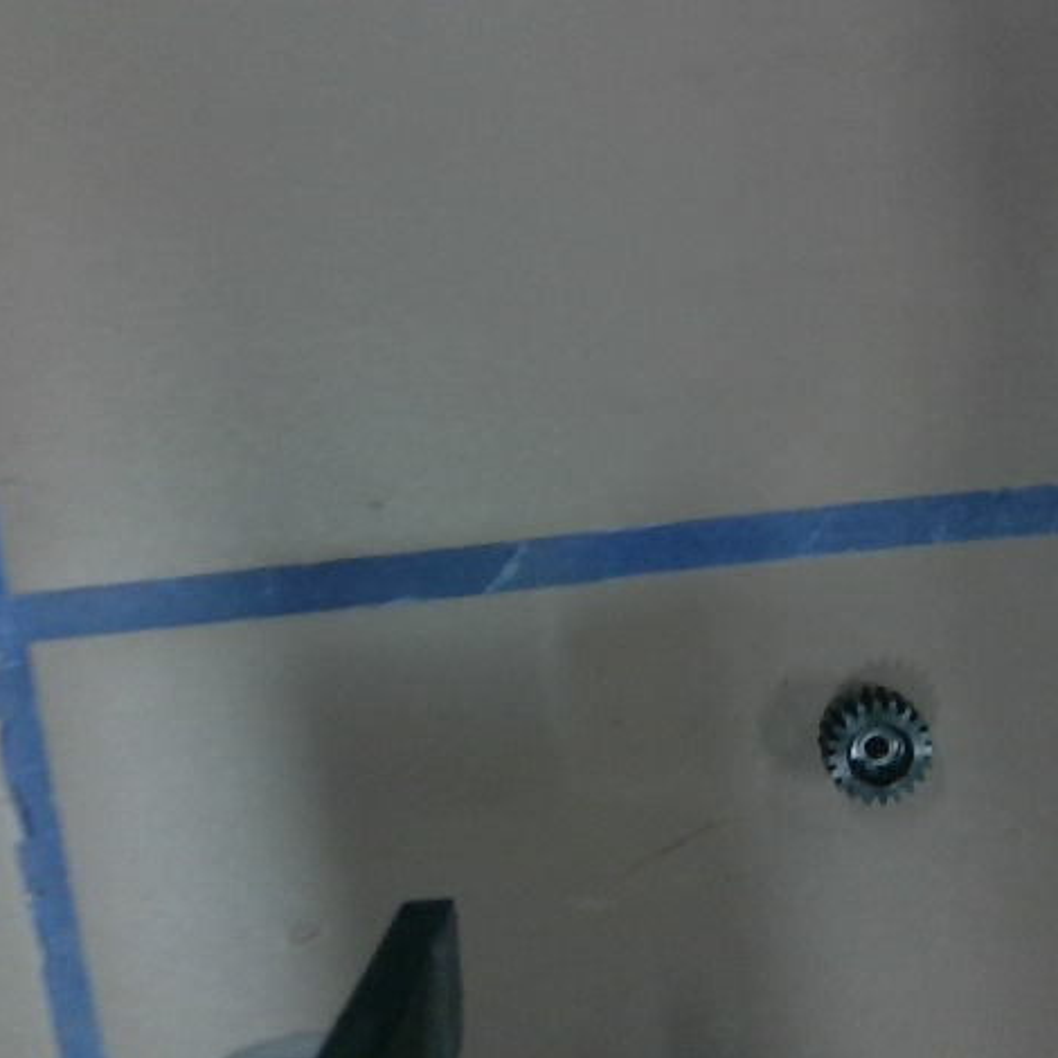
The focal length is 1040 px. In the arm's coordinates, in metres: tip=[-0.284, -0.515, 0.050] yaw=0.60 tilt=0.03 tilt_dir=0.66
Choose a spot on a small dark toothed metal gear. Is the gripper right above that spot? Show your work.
Small dark toothed metal gear: pixel (876, 748)
Spot straight below the gripper: (740, 790)
Error right in the image ≈ 0.029 m
Error up in the image ≈ 0.008 m
Image right, in the arm's axes = (cos(yaw), sin(yaw)) = (cos(0.60), sin(0.60)) = (0.825, 0.565)
Image up, in the arm's axes = (-sin(yaw), cos(yaw)) = (-0.565, 0.825)
Move = error right · image right + error up · image up = 0.029 · (0.825, 0.565) + 0.008 · (-0.565, 0.825) = (0.019, 0.023) m
New position = tip + move = (-0.284, -0.515) + (0.019, 0.023) = (-0.265, -0.492) m
Distance to move = √(0.019² + 0.023²) = 0.030 m
Lined up (within 0.02 m)? 0.030 ≥ 0.02, so no
